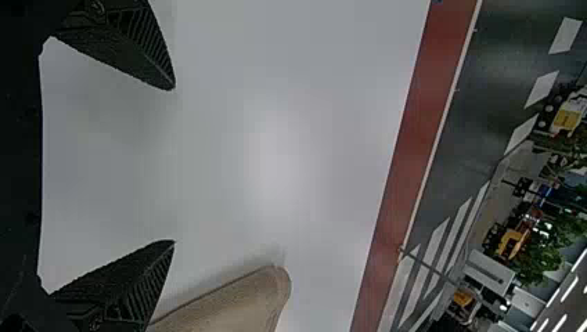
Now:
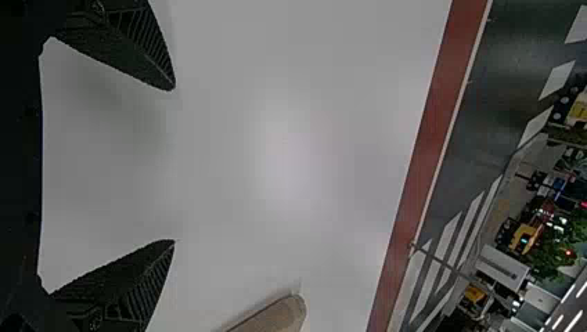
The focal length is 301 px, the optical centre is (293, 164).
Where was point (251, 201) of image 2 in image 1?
[221, 213]
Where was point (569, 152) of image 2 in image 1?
[554, 159]
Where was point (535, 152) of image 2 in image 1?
[521, 159]
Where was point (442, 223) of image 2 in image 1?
[430, 229]
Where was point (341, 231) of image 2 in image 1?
[317, 241]
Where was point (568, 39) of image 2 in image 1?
[552, 50]
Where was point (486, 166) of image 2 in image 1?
[475, 172]
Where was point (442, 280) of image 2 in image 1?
[430, 285]
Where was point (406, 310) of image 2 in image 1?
[394, 316]
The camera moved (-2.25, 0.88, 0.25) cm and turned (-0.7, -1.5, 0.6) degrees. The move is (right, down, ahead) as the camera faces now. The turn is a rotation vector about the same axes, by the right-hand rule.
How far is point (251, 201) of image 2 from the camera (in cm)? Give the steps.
Match in image 1: (221, 213)
Lens distortion: small
Corrected for the turn = (221, 213) rotated by (0.7, 1.5, -0.6) degrees = (230, 210)
Shift in x = 230 - 251 = -21 px
Pixels from centre = 230 - 293 = -63 px
Depth = (focal length * move right - pixels from centre * move ahead) / shift = (301 * (-2.25) - (-63) * 0.25) / (-21) = (-677.25 - (-15.75)) / (-21) = -661.5 / (-21) = 31.5 cm
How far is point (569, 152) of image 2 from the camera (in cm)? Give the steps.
Match in image 1: (554, 159)
Lens distortion: small
Corrected for the turn = (554, 159) rotated by (0.7, 1.5, -0.6) degrees = (568, 152)
Shift in x = 568 - 569 = -1 px, too small to triangulate
Depth by eye ≈ 727.0 cm
